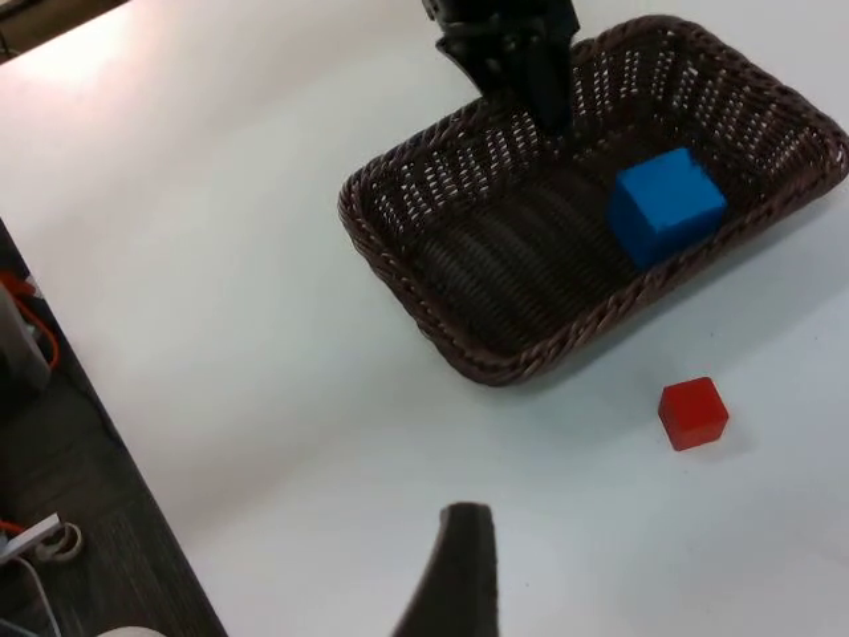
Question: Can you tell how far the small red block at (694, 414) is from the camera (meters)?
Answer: approximately 0.46 m

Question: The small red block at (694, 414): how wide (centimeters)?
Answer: approximately 3 cm

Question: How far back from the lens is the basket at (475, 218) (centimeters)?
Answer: approximately 58 cm

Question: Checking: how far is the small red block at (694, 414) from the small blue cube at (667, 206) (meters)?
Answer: approximately 0.13 m

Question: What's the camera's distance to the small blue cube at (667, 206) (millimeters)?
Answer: approximately 493 mm

